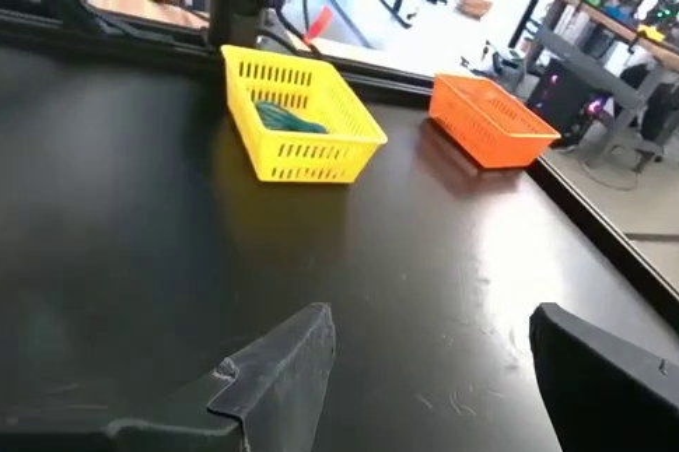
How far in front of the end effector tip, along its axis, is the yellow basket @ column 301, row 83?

16.7 inches

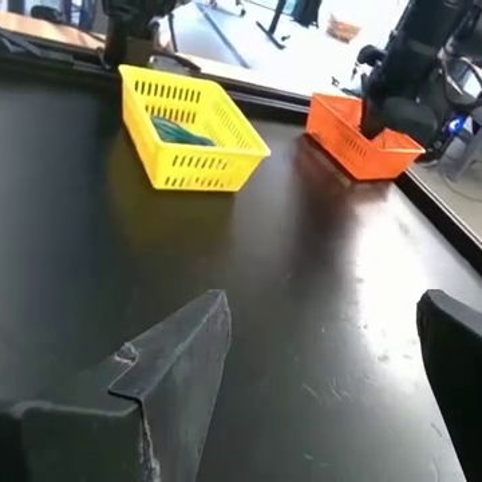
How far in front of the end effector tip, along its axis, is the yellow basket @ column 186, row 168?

11.8 inches

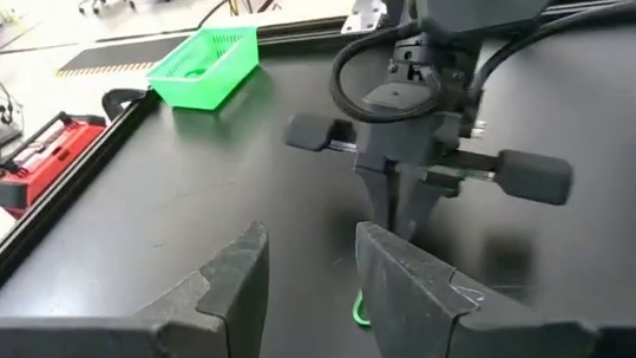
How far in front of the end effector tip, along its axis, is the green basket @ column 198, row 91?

16.2 inches

